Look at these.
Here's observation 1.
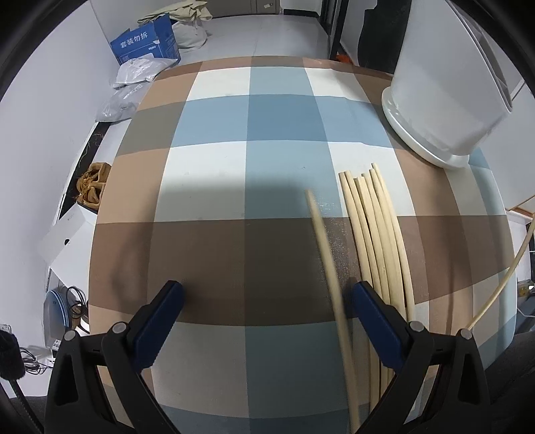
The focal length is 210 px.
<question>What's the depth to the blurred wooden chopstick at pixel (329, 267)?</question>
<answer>11.1 cm</answer>
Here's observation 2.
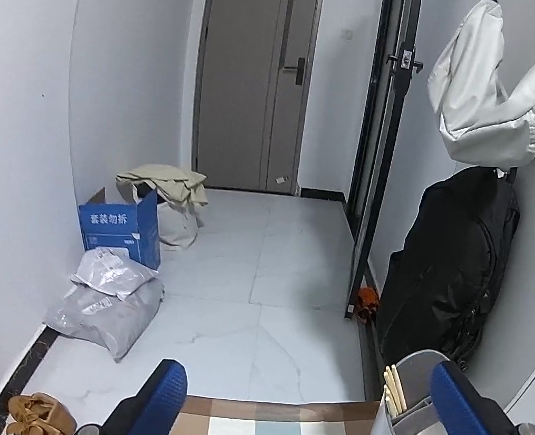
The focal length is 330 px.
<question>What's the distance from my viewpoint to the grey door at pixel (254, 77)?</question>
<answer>218.1 cm</answer>
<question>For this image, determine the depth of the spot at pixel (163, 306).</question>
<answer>116.3 cm</answer>
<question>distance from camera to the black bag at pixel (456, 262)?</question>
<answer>45.2 cm</answer>
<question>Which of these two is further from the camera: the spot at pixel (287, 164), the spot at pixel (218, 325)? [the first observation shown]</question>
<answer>The spot at pixel (287, 164)</answer>
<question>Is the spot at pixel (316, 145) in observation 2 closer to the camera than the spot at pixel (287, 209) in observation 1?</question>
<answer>No</answer>
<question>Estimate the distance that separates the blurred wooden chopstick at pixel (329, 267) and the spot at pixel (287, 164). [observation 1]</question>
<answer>7.2 cm</answer>
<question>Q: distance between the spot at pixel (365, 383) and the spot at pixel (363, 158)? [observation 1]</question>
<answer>15.5 cm</answer>
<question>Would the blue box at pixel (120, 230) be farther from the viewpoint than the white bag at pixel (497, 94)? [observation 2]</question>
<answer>Yes</answer>
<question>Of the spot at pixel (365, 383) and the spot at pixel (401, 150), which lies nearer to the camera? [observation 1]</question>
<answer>The spot at pixel (365, 383)</answer>
